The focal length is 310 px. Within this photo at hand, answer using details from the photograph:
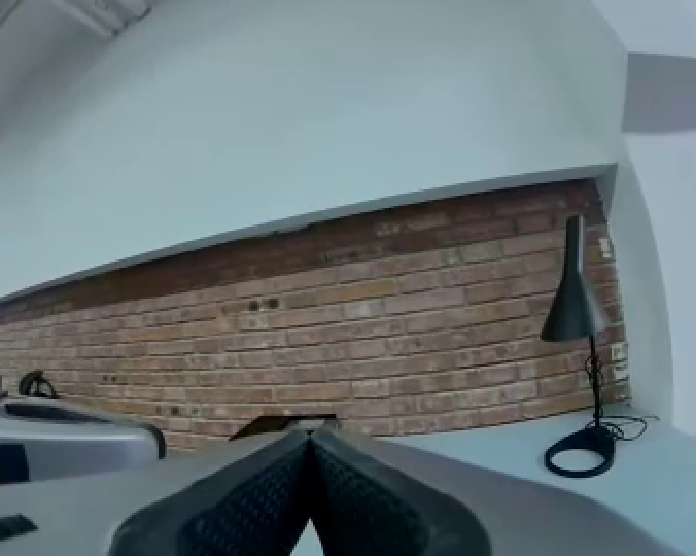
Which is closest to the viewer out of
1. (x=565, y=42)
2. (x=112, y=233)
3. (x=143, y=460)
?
(x=143, y=460)

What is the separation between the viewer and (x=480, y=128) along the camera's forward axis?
780 mm

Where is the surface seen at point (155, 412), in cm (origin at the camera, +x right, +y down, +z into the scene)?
(-74.1, 53.4, 102.0)

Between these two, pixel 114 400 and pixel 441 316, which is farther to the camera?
pixel 114 400

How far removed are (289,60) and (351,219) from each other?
1.928ft

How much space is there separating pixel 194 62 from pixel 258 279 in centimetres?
91.5

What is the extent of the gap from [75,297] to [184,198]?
882mm

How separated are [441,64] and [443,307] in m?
0.721

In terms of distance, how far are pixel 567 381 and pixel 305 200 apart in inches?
36.06

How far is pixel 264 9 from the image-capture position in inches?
37.88

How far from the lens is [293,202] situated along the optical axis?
85.3 centimetres

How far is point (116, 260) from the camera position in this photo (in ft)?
3.170

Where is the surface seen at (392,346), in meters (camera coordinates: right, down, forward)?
(0.131, 0.201, 0.898)

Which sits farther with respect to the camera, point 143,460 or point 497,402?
point 497,402

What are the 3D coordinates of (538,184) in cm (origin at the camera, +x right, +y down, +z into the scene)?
(58.3, -28.1, 86.4)

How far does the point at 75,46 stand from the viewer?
1.255 meters

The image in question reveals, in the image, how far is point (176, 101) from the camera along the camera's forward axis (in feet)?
3.242

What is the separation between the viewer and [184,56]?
3.329 feet

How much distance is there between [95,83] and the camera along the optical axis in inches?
44.59

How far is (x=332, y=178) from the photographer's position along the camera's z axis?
0.839m

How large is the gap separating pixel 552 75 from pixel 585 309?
0.708 metres

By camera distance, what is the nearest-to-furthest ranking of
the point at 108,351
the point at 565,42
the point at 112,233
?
the point at 565,42, the point at 112,233, the point at 108,351

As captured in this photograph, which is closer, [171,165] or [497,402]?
[497,402]
